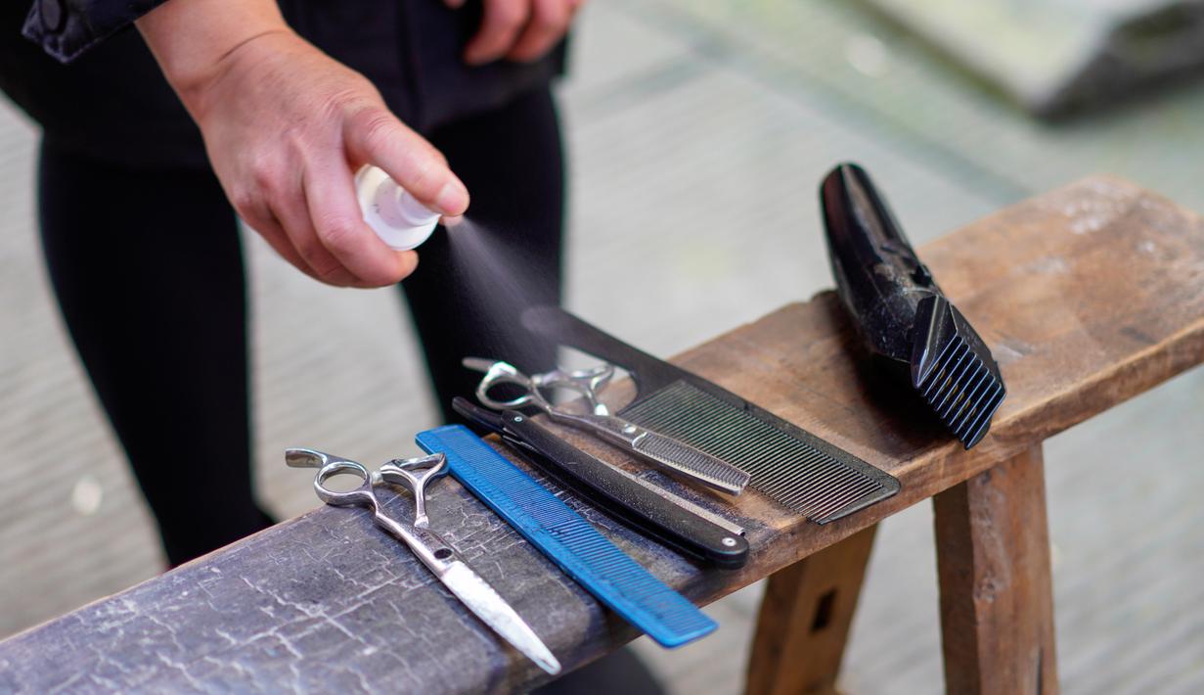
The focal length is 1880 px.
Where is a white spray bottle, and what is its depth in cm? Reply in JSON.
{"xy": [392, 209], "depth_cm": 88.9}
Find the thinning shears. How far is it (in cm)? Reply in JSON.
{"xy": [605, 421], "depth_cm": 88.5}
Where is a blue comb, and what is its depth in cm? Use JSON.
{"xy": [567, 538], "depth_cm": 81.9}
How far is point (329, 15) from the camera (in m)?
1.075
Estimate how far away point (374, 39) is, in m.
1.091
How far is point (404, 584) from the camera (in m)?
0.808
